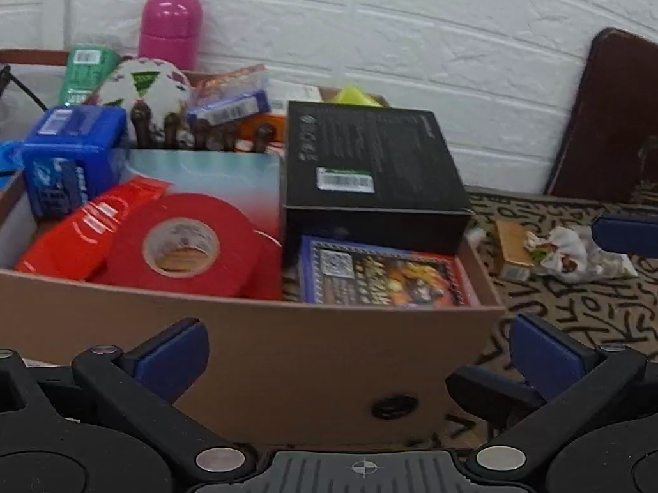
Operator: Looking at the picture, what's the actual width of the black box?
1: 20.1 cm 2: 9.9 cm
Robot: 2
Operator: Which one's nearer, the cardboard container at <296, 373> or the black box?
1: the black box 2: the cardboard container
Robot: 2
